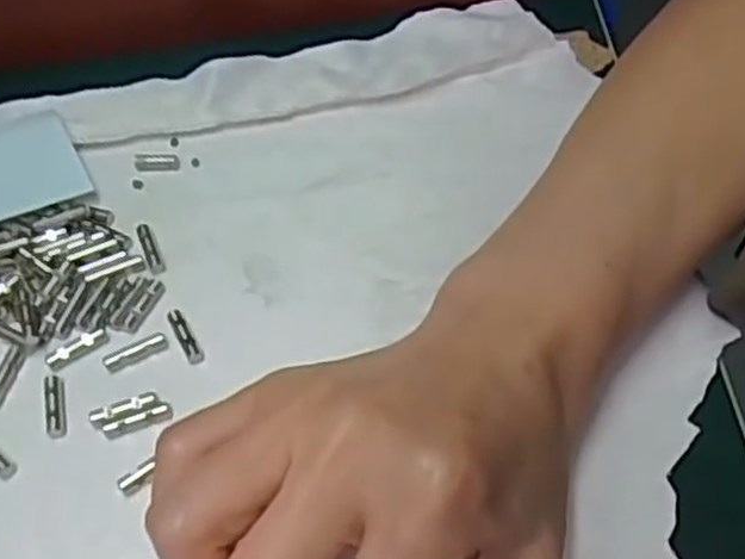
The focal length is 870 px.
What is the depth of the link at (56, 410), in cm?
26.2
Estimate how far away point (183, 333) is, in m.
0.274
